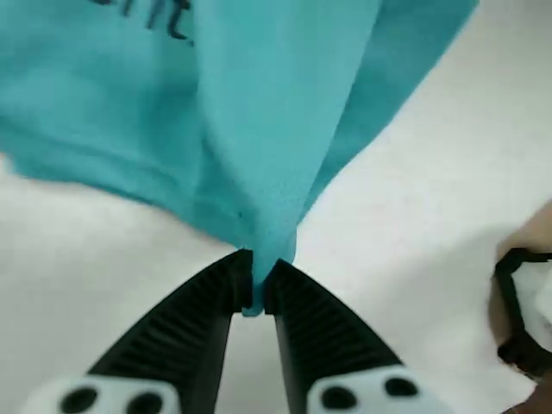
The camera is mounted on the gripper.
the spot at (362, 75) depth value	0.16 m.
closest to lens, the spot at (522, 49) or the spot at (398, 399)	The spot at (398, 399).
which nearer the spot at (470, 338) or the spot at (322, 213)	The spot at (322, 213).
